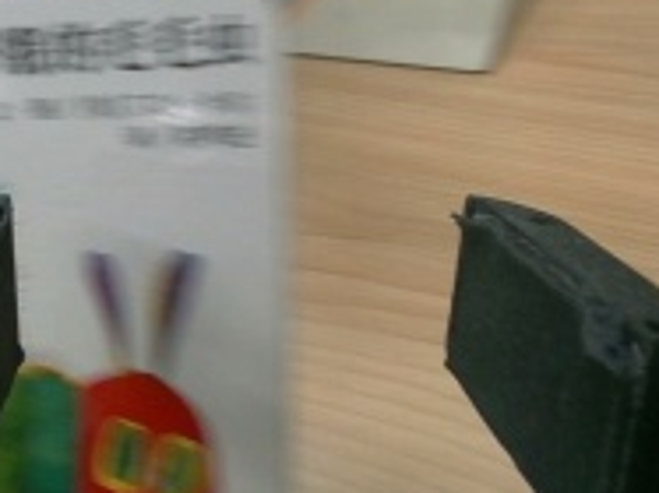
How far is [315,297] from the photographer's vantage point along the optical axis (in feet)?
0.698

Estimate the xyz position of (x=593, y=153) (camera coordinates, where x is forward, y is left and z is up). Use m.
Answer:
(0.228, -0.071, 0.026)

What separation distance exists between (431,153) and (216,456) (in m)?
0.136

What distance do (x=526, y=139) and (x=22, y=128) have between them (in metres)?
0.157

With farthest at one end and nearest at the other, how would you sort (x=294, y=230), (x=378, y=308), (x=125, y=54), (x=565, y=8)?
(x=565, y=8) → (x=294, y=230) → (x=378, y=308) → (x=125, y=54)

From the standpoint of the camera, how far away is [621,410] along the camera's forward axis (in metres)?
0.074

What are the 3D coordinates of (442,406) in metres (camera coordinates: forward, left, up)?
(0.184, -0.024, -0.036)

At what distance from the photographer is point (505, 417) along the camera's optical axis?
3.62 inches

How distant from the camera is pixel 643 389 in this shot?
0.072 m

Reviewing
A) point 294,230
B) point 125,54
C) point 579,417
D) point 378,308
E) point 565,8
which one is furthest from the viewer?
point 565,8

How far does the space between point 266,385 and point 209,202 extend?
3.2 cm

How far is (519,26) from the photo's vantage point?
10.86 inches

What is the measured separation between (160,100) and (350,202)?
118 millimetres

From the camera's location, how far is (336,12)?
0.308 m

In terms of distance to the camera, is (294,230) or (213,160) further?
(294,230)

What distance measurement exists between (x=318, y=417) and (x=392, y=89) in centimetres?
12.6

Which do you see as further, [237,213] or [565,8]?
[565,8]

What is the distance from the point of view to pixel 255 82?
4.70 inches

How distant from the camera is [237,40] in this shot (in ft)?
0.387

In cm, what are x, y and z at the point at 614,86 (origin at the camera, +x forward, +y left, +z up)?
(24.5, -8.2, 4.8)

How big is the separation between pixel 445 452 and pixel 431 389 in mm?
16

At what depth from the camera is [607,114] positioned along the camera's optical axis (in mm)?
238
